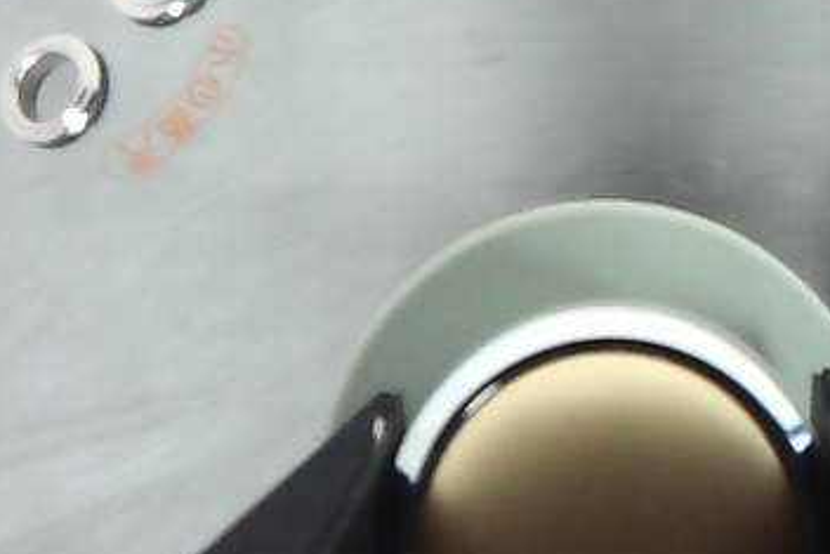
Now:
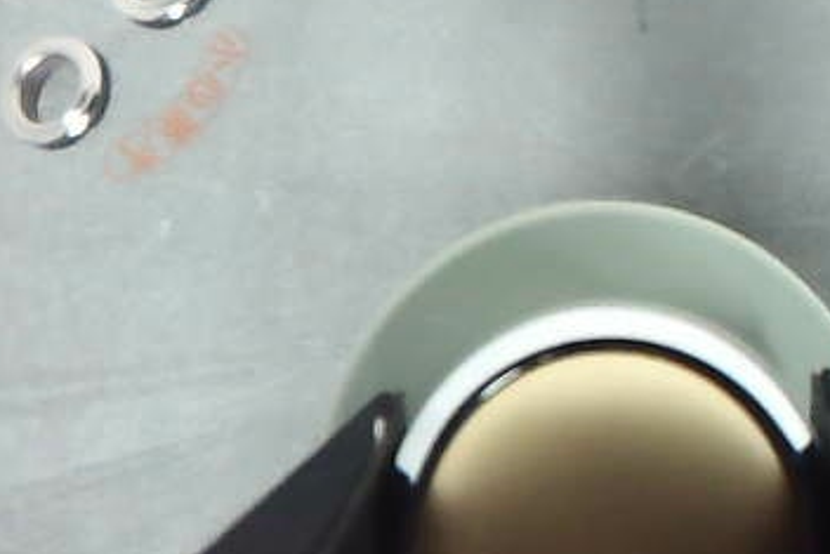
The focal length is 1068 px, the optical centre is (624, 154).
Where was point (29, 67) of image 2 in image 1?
moved
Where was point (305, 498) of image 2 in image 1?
on the gripper
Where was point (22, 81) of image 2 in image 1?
moved
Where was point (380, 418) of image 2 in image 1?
on the gripper
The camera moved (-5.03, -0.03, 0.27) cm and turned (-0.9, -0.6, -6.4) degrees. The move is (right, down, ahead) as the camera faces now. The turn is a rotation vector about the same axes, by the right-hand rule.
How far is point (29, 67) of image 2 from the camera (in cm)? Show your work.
Match in image 1: it moved, so can't triangulate
Depth by eye: about 18.5 cm
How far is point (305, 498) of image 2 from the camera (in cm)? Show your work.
Match in image 1: it moves with the camera, so can't triangulate
Depth by eye: about 9.6 cm
